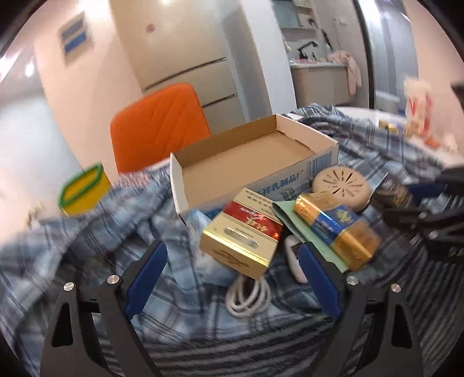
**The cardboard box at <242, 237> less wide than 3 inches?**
yep

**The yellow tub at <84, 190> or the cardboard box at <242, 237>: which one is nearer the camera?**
the cardboard box

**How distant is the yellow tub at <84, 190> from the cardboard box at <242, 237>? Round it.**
13 inches

